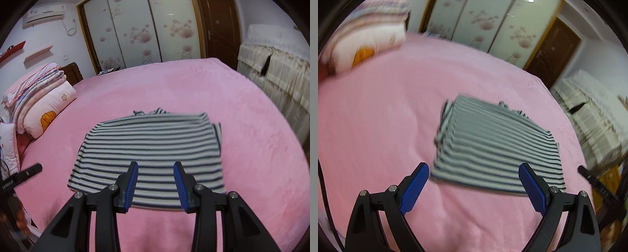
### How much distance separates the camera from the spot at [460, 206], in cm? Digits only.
19.8

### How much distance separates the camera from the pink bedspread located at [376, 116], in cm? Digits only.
25.1

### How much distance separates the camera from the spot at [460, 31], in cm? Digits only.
154.1

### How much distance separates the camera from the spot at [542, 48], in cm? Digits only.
186.5

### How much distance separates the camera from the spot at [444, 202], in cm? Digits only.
19.5

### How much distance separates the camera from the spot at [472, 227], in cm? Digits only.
17.6

